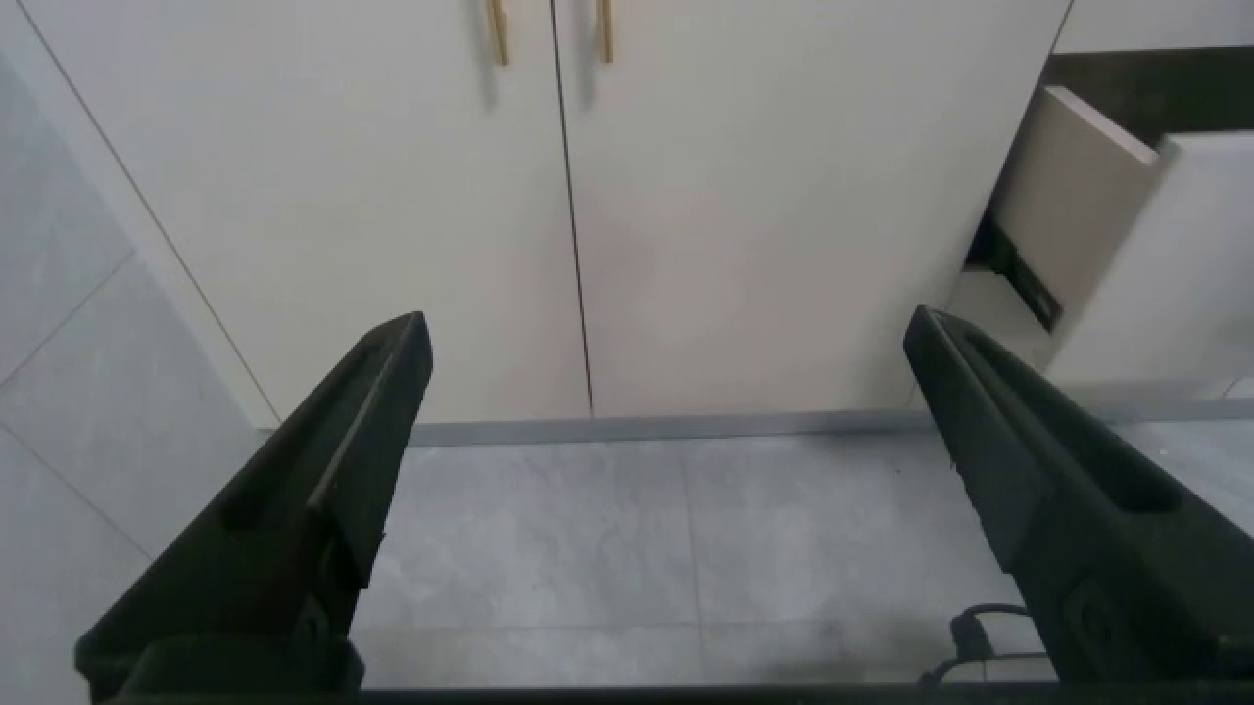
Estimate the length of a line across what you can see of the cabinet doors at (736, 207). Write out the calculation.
Actual span ≈ 40.7 cm
Opposite edges: (577, 207), (982, 207)
Span in pixels = 982 - 577 = 405 px
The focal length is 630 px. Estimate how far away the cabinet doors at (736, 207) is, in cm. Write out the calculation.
Distance = focal length · actual span / span in pixels = 630 · 40.7 / 405 = 63.3 cm
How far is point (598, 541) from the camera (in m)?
0.847
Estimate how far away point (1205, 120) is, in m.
0.579
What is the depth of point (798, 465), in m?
0.915
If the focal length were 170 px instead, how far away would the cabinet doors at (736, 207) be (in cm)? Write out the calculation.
Distance = focal length · actual span / span in pixels = 170 · 40.7 / 405 = 17.1 cm
